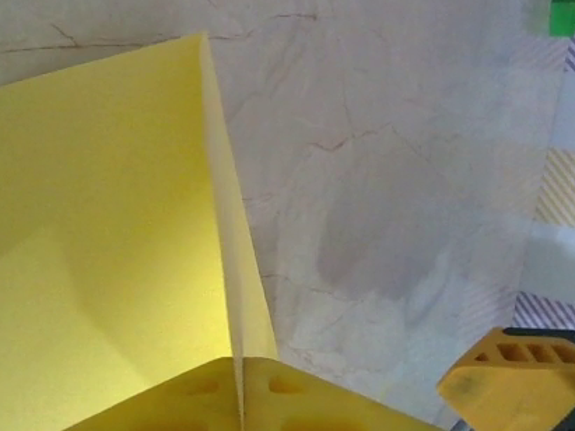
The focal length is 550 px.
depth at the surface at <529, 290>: 69.4 cm.
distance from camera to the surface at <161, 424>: 7.2 cm.
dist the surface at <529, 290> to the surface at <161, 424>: 69.6 cm.
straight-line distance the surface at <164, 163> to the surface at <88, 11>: 4.2 cm.
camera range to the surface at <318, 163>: 21.1 cm.
